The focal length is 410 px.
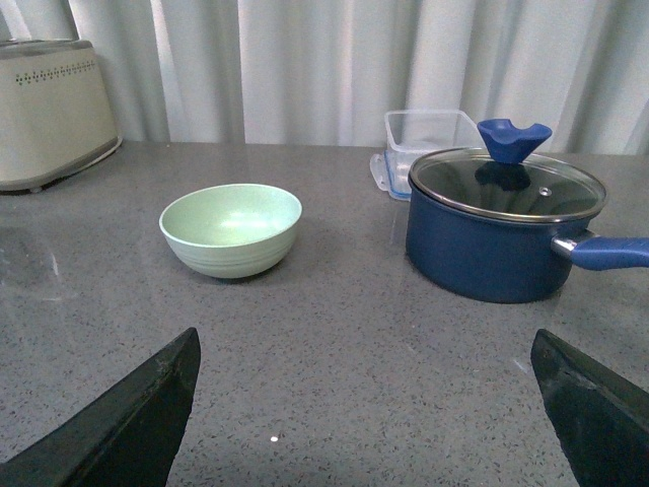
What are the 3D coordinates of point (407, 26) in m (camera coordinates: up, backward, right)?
(0.371, -0.672, 0.138)

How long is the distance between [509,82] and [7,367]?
781 mm

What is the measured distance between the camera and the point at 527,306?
1.172 feet

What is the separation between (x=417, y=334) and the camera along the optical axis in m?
0.327

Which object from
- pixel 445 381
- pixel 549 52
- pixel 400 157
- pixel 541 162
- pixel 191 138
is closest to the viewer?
pixel 445 381

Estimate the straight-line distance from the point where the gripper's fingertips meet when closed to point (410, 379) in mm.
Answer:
206

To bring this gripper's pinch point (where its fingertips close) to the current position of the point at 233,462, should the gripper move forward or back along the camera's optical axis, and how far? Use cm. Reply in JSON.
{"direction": "forward", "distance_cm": 13.3}

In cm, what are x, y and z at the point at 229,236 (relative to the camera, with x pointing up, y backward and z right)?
(1.3, -44.3, -10.4)

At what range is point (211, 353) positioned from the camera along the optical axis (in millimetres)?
307

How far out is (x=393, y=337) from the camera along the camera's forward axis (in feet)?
1.060

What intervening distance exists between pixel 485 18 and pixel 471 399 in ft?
2.076

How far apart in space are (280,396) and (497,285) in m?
0.205

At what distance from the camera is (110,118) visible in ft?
2.370

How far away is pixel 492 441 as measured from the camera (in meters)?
0.245

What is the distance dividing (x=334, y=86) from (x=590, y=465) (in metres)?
0.730

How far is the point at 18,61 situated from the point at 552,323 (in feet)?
2.261

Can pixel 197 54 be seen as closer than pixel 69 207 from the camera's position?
No

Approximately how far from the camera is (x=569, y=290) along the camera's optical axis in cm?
37.8

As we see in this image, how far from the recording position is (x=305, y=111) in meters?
0.762

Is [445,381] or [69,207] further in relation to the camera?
[69,207]

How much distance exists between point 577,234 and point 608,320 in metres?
0.087

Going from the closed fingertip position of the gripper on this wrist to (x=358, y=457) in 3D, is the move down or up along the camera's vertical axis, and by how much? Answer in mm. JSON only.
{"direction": "down", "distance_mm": 100}

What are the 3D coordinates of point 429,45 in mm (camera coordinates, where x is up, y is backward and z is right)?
(334, -660, 172)

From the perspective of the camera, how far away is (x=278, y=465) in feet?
0.763

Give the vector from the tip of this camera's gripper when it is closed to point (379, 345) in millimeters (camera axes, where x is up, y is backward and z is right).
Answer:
(-54, -216, 35)

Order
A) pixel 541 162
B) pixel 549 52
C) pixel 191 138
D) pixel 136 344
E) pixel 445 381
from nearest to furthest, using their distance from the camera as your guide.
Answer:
pixel 445 381
pixel 136 344
pixel 541 162
pixel 549 52
pixel 191 138
